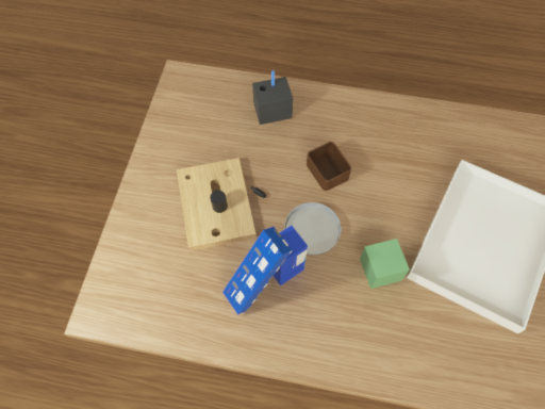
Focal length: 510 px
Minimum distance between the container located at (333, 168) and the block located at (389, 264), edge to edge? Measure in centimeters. 16
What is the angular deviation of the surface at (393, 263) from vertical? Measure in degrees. 90
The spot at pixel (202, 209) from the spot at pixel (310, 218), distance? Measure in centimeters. 21
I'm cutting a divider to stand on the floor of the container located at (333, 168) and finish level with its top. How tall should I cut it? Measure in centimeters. 4
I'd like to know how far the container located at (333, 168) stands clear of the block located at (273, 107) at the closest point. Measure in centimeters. 11
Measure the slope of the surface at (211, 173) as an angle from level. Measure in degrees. 0
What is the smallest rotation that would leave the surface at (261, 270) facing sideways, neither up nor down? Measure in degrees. 31
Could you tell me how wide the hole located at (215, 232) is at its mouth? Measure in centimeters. 2
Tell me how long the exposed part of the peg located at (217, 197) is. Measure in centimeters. 4
